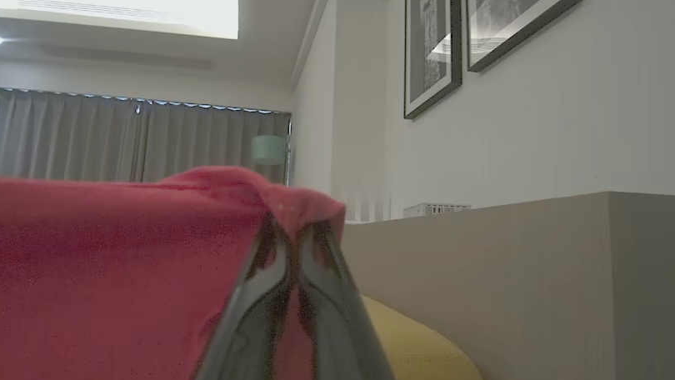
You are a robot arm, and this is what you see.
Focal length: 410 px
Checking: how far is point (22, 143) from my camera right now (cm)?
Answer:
349.3 cm
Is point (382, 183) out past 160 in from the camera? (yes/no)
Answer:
No
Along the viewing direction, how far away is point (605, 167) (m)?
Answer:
0.850 m
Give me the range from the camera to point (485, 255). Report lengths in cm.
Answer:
74.9 cm
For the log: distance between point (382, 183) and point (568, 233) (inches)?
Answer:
59.8 in
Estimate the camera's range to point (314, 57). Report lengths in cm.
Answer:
286.2 cm
